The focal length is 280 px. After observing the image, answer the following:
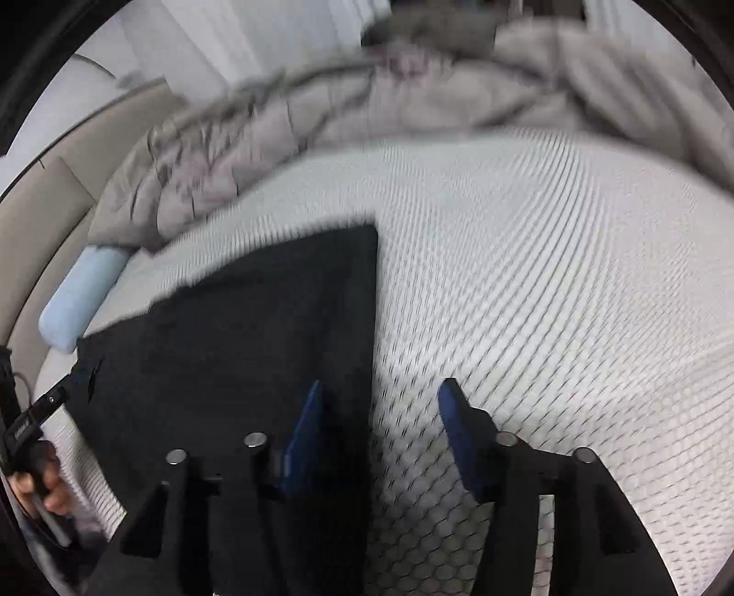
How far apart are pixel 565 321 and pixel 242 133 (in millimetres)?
701

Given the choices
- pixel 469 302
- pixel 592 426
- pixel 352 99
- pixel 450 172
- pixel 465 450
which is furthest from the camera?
pixel 352 99

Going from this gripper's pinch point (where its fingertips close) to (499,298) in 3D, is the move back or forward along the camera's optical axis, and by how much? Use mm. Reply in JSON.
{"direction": "forward", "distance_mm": 48}

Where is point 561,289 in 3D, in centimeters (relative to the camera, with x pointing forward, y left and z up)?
(16.6, -12.8, 1.9)

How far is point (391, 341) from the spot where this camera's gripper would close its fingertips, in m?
0.054

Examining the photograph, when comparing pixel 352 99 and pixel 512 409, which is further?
pixel 352 99

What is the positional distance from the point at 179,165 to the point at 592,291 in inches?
35.90

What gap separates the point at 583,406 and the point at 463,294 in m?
0.109

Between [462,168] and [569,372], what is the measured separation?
0.911 feet

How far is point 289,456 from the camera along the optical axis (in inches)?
2.87

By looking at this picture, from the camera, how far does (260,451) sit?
0.071 meters

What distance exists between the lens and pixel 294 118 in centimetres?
46.8

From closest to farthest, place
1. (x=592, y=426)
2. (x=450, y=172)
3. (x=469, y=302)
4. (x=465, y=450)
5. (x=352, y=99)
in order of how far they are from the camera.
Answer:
(x=465, y=450), (x=592, y=426), (x=469, y=302), (x=450, y=172), (x=352, y=99)

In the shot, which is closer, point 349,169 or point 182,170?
point 349,169

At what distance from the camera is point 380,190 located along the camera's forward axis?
31.7 cm

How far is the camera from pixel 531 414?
12.6 centimetres

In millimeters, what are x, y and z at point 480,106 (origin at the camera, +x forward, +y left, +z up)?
(340, -166, 339)

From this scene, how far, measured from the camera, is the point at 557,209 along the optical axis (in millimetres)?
217

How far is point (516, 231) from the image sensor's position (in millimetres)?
212

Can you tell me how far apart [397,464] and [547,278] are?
0.158 metres

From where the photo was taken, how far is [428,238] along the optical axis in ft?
0.774

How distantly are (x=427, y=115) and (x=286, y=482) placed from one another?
1.659ft

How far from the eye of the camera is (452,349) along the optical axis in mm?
165

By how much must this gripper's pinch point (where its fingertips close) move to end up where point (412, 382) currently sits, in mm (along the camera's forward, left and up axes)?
(27, -18, -1)

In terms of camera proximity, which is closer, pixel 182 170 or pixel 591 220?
pixel 591 220

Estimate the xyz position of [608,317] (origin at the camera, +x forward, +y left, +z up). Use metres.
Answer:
(0.142, -0.154, -0.001)

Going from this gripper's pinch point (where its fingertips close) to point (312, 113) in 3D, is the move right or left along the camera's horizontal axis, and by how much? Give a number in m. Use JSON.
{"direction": "left", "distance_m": 0.137}
